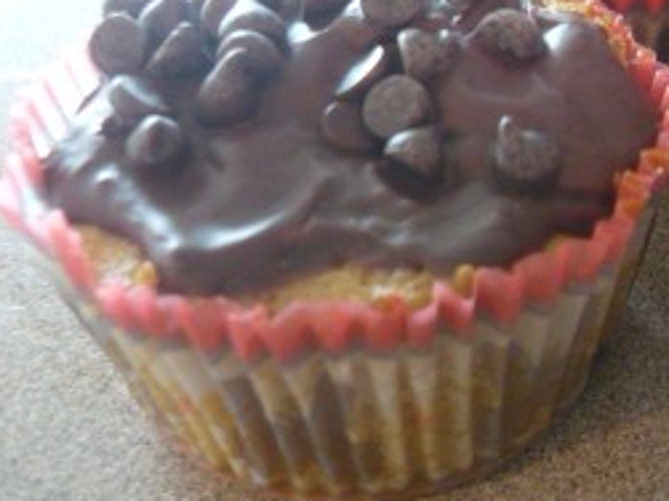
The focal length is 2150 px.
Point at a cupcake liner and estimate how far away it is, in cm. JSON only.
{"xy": [347, 350], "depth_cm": 22.1}
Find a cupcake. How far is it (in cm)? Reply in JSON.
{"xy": [347, 211], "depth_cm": 22.4}
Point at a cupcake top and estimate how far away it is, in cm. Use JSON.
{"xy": [345, 121], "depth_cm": 22.9}
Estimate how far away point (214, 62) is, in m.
0.237
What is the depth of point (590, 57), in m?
0.242
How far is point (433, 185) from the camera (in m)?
0.226
